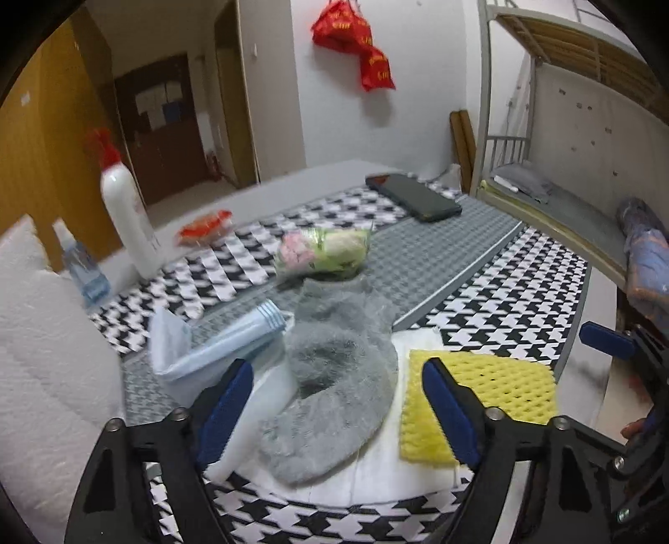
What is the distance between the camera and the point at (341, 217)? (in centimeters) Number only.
32.6
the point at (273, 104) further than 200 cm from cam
Nope.
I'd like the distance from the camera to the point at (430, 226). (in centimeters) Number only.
30.1
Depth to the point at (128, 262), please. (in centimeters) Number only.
30.2
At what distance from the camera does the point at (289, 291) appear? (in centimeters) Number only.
23.1
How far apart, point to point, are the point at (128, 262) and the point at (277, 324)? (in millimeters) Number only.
326
